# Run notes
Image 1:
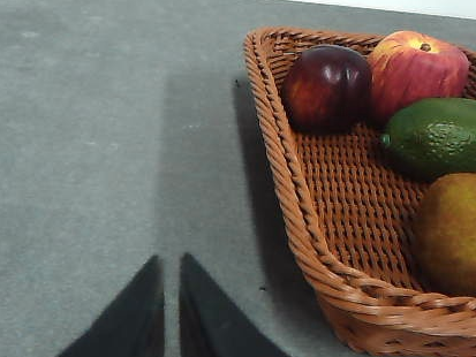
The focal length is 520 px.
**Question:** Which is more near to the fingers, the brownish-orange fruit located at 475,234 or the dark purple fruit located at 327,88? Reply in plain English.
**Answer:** In the comparison of the brownish-orange fruit located at 475,234 and the dark purple fruit located at 327,88, the gripper's nearest is the brownish-orange fruit.

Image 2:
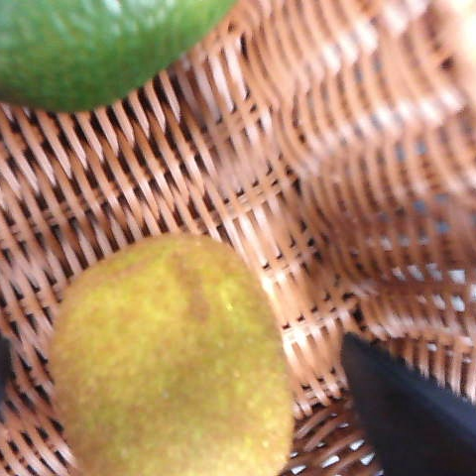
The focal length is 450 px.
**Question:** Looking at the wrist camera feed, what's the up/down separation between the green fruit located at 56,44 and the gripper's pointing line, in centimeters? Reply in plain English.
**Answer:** The gripper's vertical error to the green fruit located at 56,44, expressed in its own frame, is 7.5 centimetres up.

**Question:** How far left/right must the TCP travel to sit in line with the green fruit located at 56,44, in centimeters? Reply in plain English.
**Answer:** Compared with the fingertips, the green fruit located at 56,44 sits off to the side by 2.5 centimetres left.

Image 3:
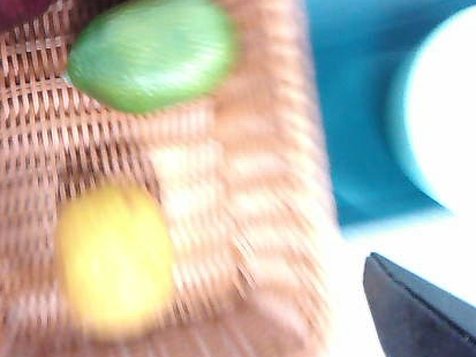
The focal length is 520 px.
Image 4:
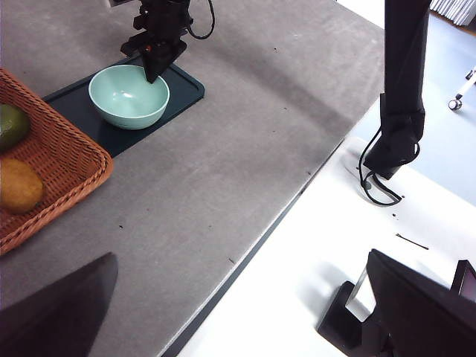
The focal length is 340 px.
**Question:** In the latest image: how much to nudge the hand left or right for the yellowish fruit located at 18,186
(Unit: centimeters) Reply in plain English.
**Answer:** Lining my fingers up with the yellowish fruit located at 18,186 takes a sideways move of 26.8 centimetres left.

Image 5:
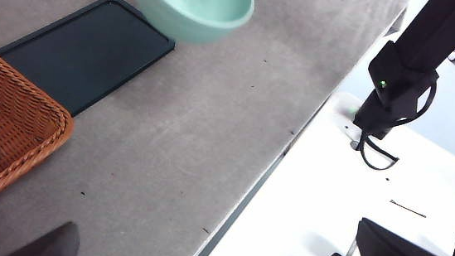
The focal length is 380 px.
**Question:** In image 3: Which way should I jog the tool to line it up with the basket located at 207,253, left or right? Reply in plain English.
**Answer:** The basket located at 207,253 is positioned to the gripper's right.

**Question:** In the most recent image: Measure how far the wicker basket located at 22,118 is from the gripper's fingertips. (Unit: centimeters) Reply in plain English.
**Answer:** The wicker basket located at 22,118 lies roughly 43.8 centimetres from the fingertips.

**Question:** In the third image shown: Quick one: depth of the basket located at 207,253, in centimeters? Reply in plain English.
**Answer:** The basket located at 207,253 sits 29.5 centimetres from the camera.

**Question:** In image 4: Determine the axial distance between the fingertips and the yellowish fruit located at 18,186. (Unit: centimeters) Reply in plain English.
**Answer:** Along where the gripper points, the separation between its tips and the yellowish fruit located at 18,186 is 27.0 centimetres.

